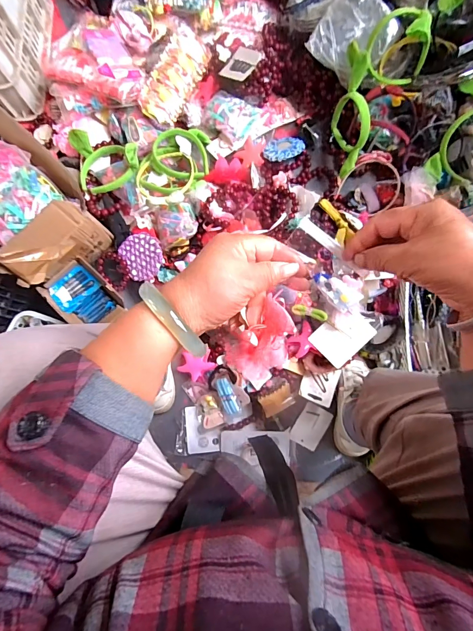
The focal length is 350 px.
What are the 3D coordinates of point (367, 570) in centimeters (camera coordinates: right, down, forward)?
(7.7, 15.0, 20.7)

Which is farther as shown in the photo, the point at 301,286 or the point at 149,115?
the point at 149,115

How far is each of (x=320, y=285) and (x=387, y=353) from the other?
209 millimetres

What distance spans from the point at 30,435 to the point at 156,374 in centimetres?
9.0

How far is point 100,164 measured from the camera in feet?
2.667

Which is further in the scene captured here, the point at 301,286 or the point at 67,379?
the point at 301,286

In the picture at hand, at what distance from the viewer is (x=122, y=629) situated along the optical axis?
179mm

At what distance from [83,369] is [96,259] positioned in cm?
56.1

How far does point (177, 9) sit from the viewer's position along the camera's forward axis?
798mm

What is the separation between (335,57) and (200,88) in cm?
30.9

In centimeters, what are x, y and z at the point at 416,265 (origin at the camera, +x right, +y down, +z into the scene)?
(13.4, -3.7, 26.2)

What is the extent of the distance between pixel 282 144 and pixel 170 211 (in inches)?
12.42

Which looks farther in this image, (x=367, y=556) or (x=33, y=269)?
(x=33, y=269)

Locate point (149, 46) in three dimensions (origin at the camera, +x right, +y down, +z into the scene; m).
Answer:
(-0.196, -0.604, 0.790)

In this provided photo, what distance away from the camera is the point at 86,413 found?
0.788ft

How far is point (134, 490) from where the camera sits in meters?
0.344

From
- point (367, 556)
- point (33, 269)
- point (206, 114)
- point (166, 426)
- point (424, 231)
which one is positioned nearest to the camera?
point (367, 556)

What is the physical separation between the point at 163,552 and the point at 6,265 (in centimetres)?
50.1

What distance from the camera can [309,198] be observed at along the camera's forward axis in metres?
0.720

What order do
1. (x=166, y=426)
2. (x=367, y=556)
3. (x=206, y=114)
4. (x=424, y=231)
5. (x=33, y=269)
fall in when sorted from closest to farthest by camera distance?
(x=367, y=556) < (x=424, y=231) < (x=33, y=269) < (x=166, y=426) < (x=206, y=114)

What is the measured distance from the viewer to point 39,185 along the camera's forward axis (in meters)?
0.559

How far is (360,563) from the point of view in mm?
211

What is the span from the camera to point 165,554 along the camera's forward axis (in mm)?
226
